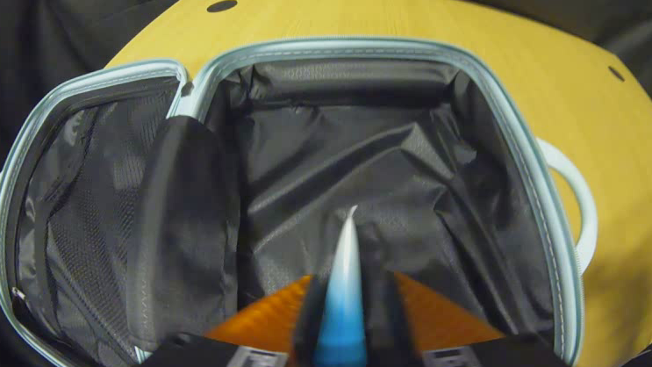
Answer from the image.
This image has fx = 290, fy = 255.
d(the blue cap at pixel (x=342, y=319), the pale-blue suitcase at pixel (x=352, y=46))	0.205 meters
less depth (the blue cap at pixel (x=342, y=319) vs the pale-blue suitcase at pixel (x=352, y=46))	the blue cap
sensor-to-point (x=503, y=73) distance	0.299 meters
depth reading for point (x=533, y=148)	0.146 meters
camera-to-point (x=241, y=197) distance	0.203 meters
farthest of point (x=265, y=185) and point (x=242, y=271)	point (x=265, y=185)
